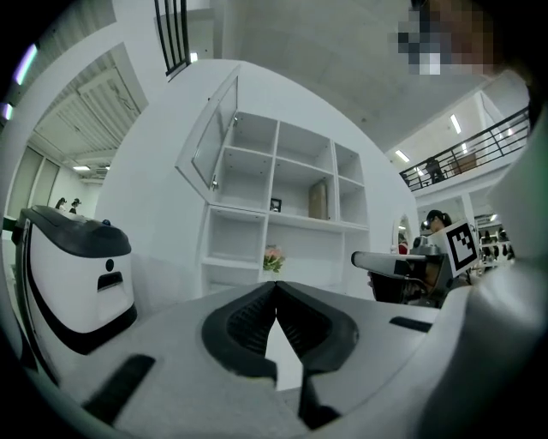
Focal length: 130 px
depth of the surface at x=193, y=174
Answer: Roughly 34.8 centimeters.
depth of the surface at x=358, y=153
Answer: Roughly 88.3 centimeters.
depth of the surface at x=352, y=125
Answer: Roughly 140.7 centimeters.
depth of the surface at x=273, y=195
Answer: Roughly 88.5 centimeters.
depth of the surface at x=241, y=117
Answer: Roughly 71.8 centimeters.
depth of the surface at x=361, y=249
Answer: Roughly 80.0 centimeters.
